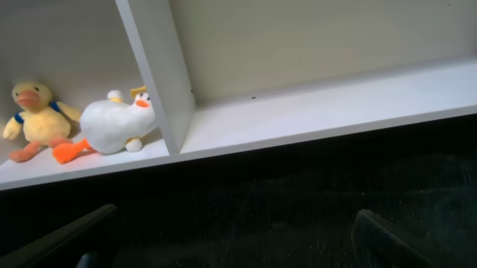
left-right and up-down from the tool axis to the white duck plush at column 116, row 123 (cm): 16.3 left and 6.2 down
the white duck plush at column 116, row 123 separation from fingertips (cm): 27.5
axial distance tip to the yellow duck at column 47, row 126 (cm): 27.5
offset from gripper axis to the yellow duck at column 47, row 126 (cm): 31.5 left and 10.0 down
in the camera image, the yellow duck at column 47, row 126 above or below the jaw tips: above
